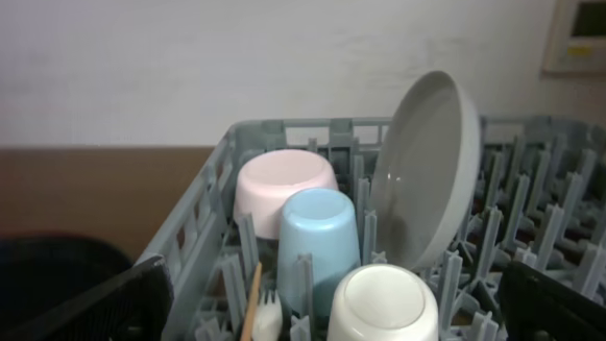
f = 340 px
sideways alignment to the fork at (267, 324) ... Left: 4.8 centimetres.
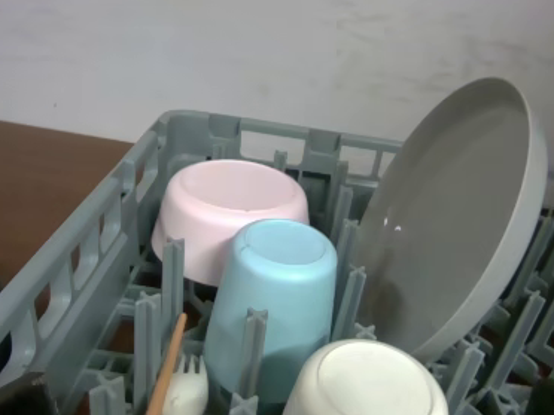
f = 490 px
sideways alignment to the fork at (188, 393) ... Left: 5.1 centimetres.
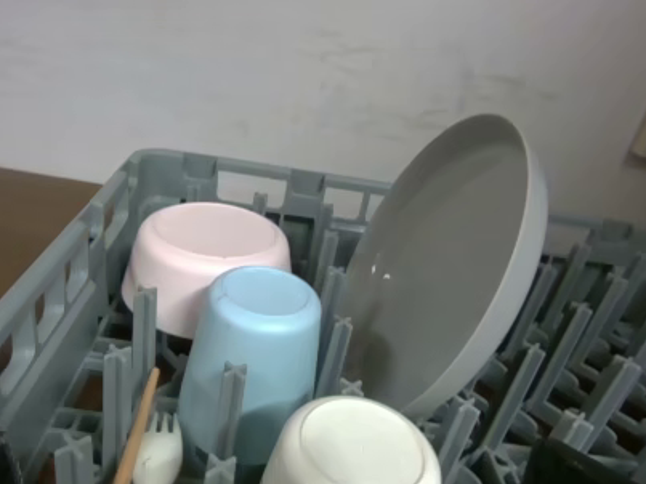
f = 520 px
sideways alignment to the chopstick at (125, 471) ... Left: 6.4 centimetres.
